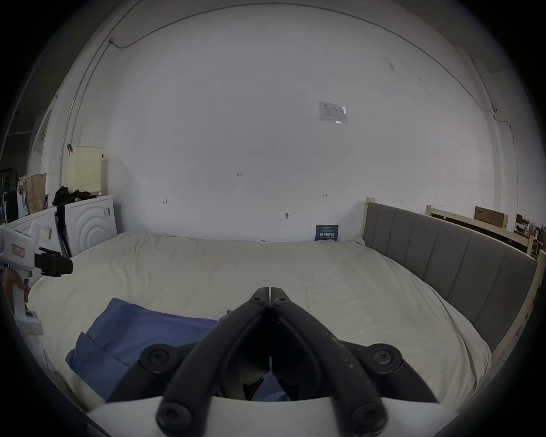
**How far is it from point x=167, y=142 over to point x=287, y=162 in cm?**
97.9

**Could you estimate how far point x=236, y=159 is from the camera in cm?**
106.7

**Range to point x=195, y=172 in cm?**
108.3

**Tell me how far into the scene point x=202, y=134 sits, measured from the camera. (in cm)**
102.6

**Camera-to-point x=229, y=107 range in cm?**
98.5

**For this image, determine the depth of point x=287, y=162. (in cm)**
107.3

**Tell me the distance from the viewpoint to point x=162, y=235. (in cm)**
104.9

